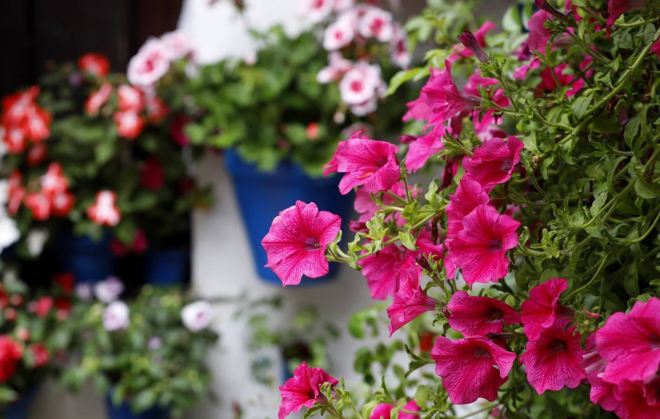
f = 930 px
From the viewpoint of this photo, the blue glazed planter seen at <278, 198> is 141 centimetres away.
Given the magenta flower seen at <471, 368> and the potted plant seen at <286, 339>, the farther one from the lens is the potted plant.
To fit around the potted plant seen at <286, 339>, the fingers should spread 17 centimetres.
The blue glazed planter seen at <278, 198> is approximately 22 centimetres in width.
